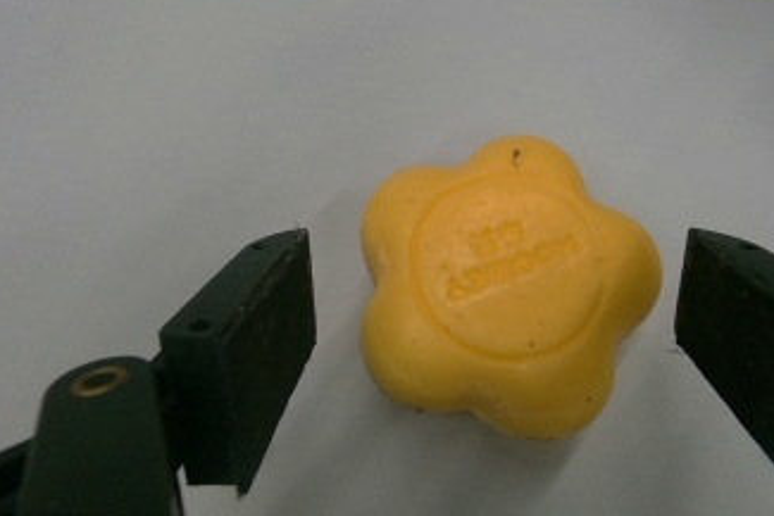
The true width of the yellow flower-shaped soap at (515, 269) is 5.8 cm.
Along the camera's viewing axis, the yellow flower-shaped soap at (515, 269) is 9.6 cm out.
